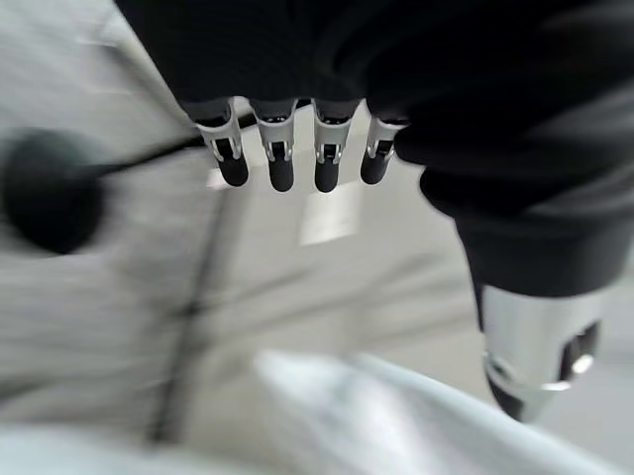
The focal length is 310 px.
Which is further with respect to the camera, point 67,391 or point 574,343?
point 67,391

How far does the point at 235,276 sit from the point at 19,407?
501 millimetres

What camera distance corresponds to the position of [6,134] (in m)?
0.518

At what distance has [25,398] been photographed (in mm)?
524

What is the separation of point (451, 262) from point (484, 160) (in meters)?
0.638

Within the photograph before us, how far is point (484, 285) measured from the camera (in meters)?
0.078

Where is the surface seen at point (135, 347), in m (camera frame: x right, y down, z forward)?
(-0.431, 0.212, 0.711)

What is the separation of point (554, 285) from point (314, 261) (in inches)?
29.11

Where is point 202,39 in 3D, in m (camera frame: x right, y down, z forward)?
(-0.024, -0.043, 0.062)

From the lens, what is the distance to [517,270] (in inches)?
2.64

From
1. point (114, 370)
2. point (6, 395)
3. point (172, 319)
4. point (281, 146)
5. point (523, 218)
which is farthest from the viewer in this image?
point (172, 319)

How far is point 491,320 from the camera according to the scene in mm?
85

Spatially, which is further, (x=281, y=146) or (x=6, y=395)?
(x=6, y=395)

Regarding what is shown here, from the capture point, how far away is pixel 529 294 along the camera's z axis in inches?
2.72

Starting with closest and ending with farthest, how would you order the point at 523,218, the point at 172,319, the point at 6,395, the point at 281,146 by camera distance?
the point at 523,218
the point at 281,146
the point at 6,395
the point at 172,319

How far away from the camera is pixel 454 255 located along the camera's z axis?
25.52 inches

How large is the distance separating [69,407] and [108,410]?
0.080m

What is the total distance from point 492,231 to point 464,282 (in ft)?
2.007

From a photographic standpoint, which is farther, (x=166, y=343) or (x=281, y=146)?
(x=166, y=343)

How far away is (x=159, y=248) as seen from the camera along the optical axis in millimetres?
788

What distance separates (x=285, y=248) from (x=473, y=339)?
0.507 meters

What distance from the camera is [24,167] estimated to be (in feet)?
1.693

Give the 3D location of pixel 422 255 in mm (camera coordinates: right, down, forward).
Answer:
(218, 1, 678)
